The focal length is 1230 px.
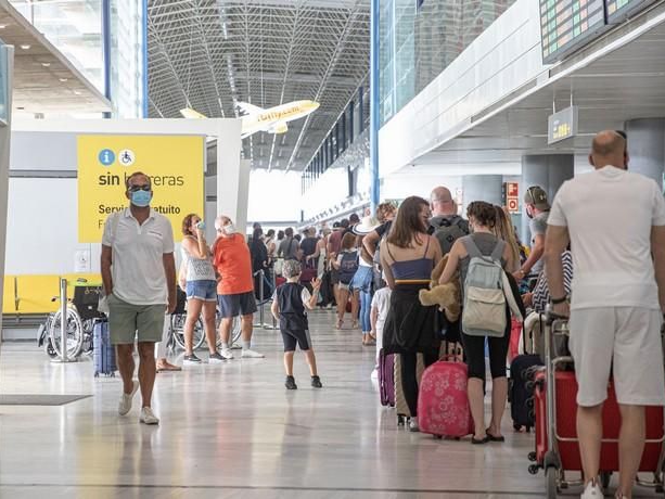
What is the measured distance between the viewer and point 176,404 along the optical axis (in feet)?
30.2

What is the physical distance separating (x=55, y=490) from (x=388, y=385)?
3.49 metres

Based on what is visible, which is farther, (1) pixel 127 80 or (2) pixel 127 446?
(1) pixel 127 80

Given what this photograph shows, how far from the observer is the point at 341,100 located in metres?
59.4

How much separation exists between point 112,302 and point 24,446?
131 centimetres

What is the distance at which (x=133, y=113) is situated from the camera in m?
26.2

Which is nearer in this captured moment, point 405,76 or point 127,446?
point 127,446

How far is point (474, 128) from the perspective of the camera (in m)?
18.1

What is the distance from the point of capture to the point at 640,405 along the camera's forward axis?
16.1 ft

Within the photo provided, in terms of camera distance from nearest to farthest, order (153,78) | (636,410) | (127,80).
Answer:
(636,410) → (127,80) → (153,78)

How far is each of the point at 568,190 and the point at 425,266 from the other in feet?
8.72

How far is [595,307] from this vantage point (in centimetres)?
490

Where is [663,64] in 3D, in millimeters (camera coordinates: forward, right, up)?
(11994, 3226, 1804)

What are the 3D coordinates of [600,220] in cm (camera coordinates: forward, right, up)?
(496, 108, 12)

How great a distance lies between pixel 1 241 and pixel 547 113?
942cm

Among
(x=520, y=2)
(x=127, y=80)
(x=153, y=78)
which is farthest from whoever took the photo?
(x=153, y=78)

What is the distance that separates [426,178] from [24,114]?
1181 centimetres

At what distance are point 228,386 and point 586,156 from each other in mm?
15020

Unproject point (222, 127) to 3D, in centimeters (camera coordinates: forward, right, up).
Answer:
(1424, -127, 142)

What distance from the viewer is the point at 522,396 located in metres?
7.34

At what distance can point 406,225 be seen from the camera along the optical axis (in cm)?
773

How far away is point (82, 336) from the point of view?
13574mm

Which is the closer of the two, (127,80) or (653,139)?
(653,139)
